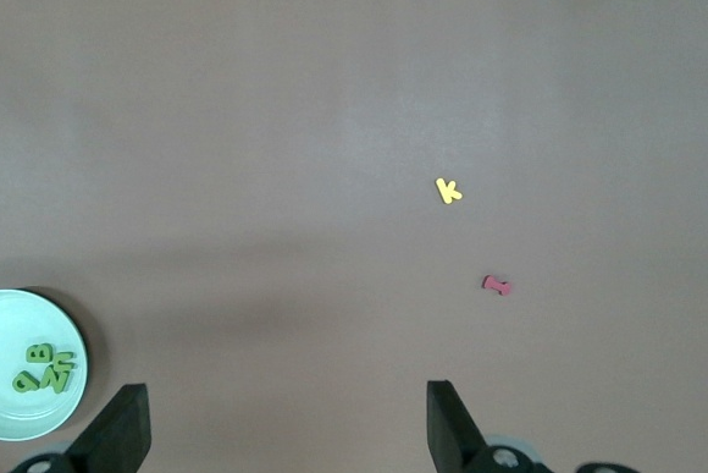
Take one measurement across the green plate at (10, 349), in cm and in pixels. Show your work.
Actual span: about 20.0 cm
Opposite edges: (10, 290), (10, 440)
Span in the image = 440 - 290 = 150 px
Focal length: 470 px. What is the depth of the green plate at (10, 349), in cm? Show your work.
Distance = focal length * actual span / span in the image = 470 * 20.0 / 150 = 62.7 cm
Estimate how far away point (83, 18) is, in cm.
59.8
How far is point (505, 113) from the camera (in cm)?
58.8
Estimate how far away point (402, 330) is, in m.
0.610
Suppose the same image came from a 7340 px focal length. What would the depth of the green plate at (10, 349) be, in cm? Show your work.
Distance = focal length * actual span / span in the image = 7340 * 20.0 / 150 = 978.7 cm
